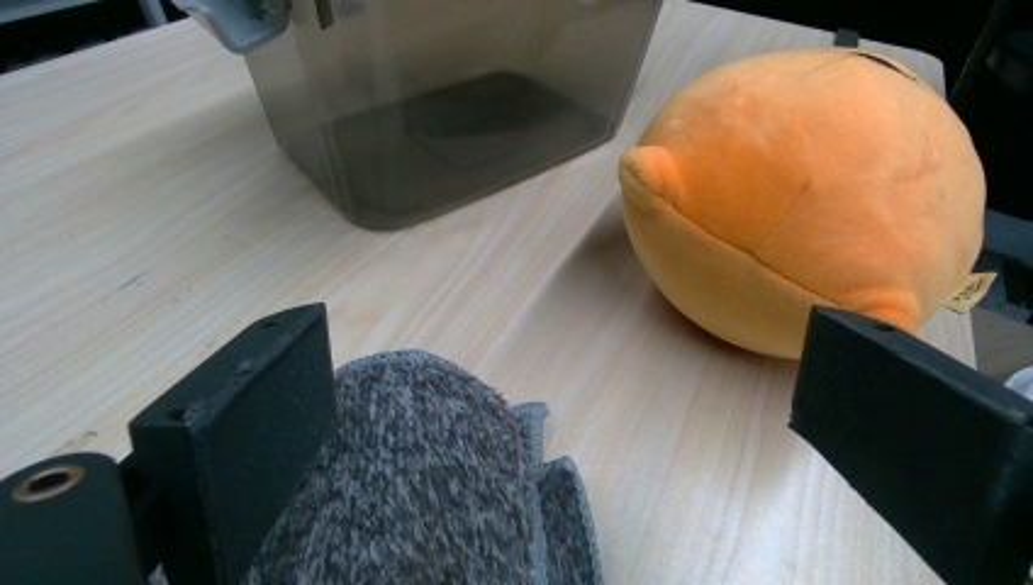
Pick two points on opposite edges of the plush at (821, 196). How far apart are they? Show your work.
Real span ≈ 12.3 cm
Edge pixels: (631, 237), (978, 163)
Span in pixels = √((978 - 631)² + (237 - 163)²) = 355 px
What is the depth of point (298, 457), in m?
0.081
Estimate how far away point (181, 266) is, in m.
0.246
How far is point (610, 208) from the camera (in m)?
0.295
